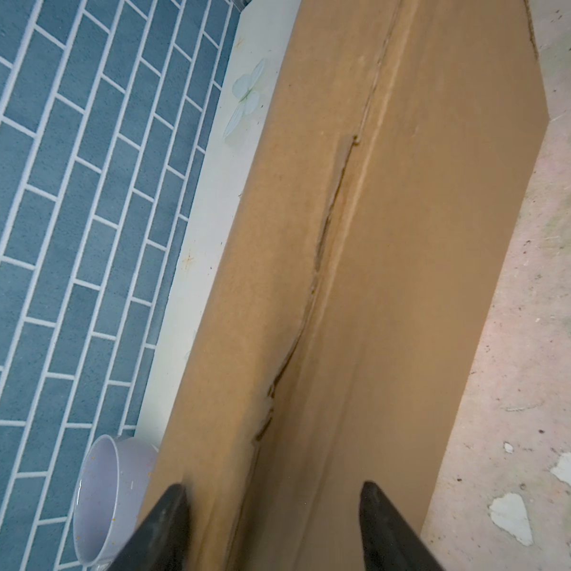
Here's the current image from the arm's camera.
In this image, is the lilac cup near (103, 494) less than 500 millimeters from the tips of the fingers? Yes
